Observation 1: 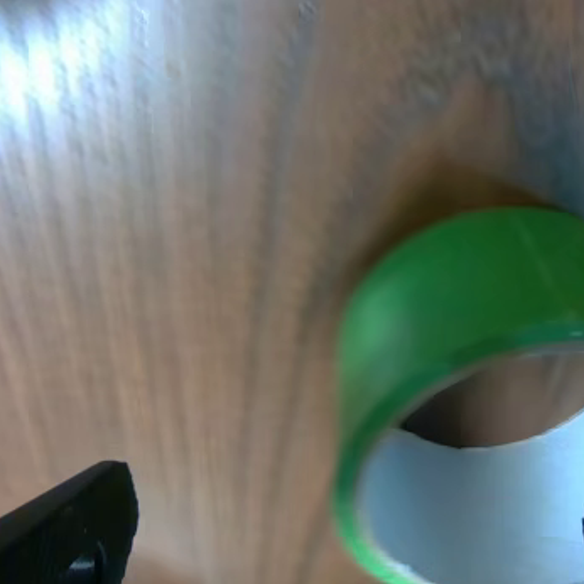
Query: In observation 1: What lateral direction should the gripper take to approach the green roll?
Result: Right.
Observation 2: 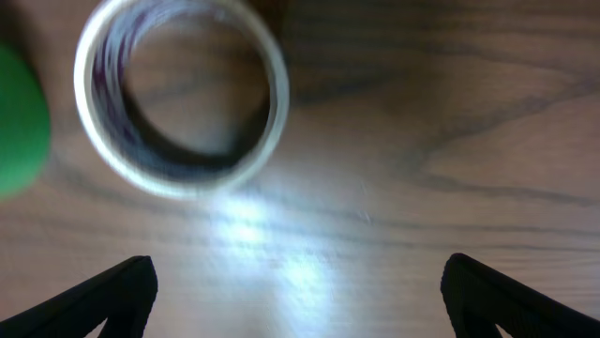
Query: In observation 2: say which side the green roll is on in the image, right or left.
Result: Left.
